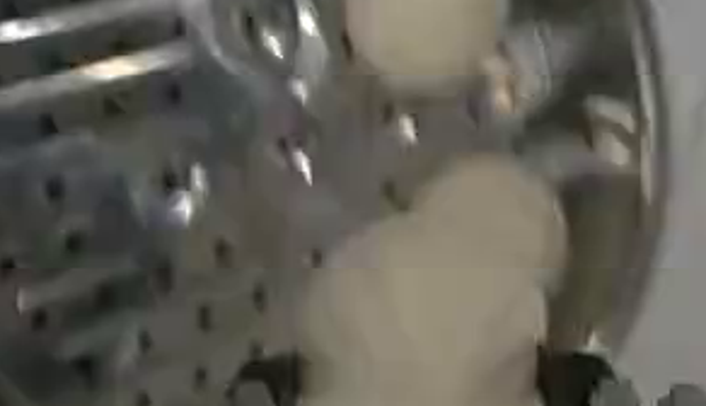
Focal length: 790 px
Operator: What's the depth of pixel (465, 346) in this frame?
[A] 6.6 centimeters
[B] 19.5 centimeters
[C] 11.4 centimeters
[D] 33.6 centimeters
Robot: [B] 19.5 centimeters
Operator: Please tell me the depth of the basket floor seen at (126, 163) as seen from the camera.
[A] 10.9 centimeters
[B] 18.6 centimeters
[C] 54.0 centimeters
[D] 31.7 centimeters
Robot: [D] 31.7 centimeters
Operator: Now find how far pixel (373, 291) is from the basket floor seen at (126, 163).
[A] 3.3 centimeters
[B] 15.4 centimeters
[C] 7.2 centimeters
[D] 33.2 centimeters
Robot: [B] 15.4 centimeters
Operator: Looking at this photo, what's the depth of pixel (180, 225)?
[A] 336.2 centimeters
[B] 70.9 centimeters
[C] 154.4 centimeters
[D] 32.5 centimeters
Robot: [D] 32.5 centimeters
